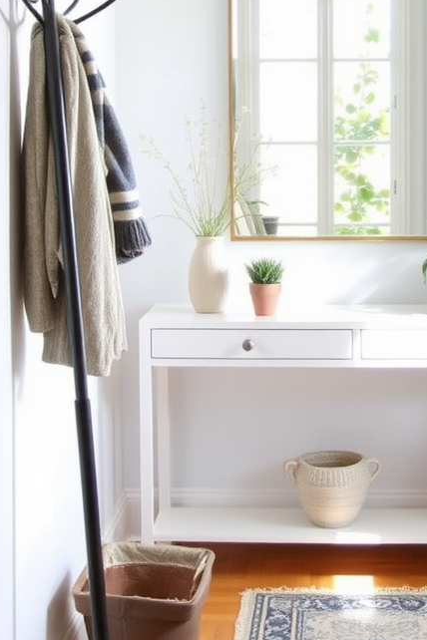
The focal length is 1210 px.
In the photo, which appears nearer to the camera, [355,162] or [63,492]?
[63,492]

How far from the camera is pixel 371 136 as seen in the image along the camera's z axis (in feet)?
12.2

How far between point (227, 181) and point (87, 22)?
71cm

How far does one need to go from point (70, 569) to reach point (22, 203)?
1.03 m

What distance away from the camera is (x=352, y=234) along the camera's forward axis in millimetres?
3777

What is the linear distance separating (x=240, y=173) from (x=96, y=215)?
52.5 inches

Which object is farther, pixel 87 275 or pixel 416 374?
pixel 416 374

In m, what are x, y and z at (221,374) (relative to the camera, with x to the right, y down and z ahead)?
(0.03, 0.17, 3.93)

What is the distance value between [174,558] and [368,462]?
81cm

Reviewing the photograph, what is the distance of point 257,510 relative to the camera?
3.88 m

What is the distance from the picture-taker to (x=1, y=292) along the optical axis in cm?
236

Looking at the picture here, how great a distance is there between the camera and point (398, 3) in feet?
11.9

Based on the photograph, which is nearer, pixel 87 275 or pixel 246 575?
pixel 87 275

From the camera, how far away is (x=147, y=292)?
3900 millimetres

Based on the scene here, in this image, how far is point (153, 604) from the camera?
274cm

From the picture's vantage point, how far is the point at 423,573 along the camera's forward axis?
3.64 m

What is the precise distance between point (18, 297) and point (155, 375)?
1325 mm

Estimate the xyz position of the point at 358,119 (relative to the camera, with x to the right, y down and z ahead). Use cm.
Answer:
(45, -62, 370)

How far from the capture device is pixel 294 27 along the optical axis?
369cm

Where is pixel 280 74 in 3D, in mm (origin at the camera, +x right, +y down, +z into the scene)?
(209, -768, 3725)

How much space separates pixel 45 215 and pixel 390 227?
1.59m
